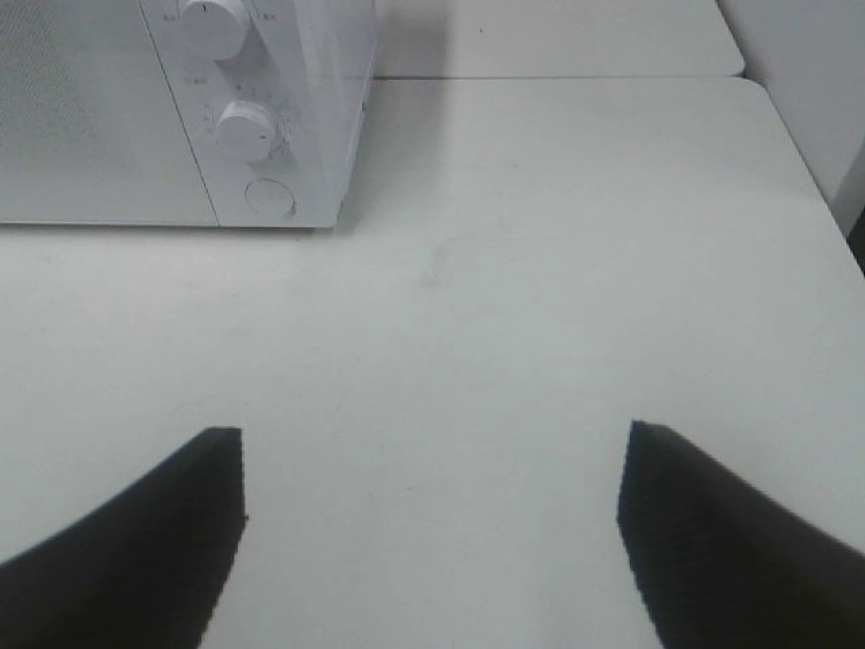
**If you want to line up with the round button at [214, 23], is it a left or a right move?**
Confirmed: left.

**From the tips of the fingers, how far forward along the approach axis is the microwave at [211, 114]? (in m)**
The microwave at [211, 114] is 0.371 meters ahead.

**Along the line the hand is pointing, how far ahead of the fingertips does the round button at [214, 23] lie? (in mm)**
The round button at [214, 23] is 324 millimeters ahead.

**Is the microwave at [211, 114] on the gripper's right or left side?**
For the microwave at [211, 114], it's left.

